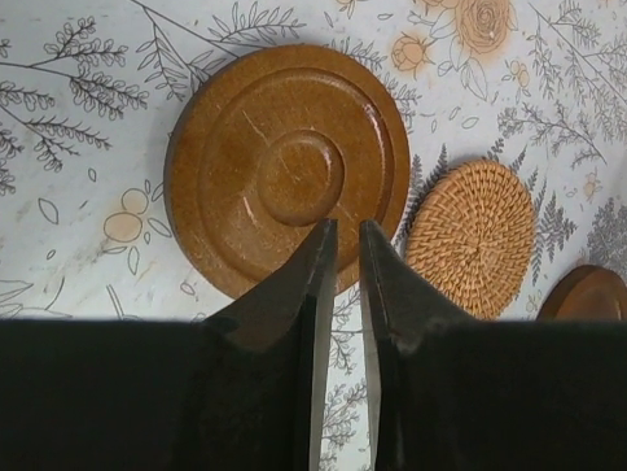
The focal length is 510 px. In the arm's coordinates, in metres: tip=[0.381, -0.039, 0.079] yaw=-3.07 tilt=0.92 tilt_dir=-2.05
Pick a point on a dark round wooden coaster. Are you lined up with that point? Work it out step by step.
Dark round wooden coaster: at (290, 140)
Spot straight below the gripper: (259, 197)
Error right in the picture ≈ 0.014 m
Error up in the picture ≈ 0.021 m
Picture right, in the arm's axes = (cos(yaw), sin(yaw)) = (cos(-3.07), sin(-3.07)) = (-0.997, -0.072)
Picture up, in the arm's axes = (-sin(yaw), cos(yaw)) = (0.072, -0.997)
Move = error right * picture right + error up * picture up = 0.014 * (-0.997, -0.072) + 0.021 * (0.072, -0.997) = (-0.012, -0.022) m
Target = tip + move = (0.381, -0.039) + (-0.012, -0.022) = (0.369, -0.061) m
Length of the move = sqrt((-0.012)^2 + (-0.022)^2) = 0.025 m
Lined up (within 0.02 m)? 0.025 >= 0.02, so no
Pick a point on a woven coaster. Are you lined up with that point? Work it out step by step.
Woven coaster: at (472, 236)
Spot straight below the gripper: (259, 197)
Error right in the picture ≈ 0.124 m
Error up in the picture ≈ -0.035 m
Picture right, in the arm's axes = (cos(yaw), sin(yaw)) = (cos(-3.07), sin(-3.07)) = (-0.997, -0.072)
Picture up, in the arm's axes = (-sin(yaw), cos(yaw)) = (0.072, -0.997)
Move = error right * picture right + error up * picture up = 0.124 * (-0.997, -0.072) + (-0.035) * (0.072, -0.997) = (-0.126, 0.026) m
Target = tip + move = (0.381, -0.039) + (-0.126, 0.026) = (0.255, -0.013) m
Length of the move = sqrt((-0.126)^2 + 0.026^2) = 0.129 m
Lined up (within 0.02 m)? 0.129 >= 0.02, so no
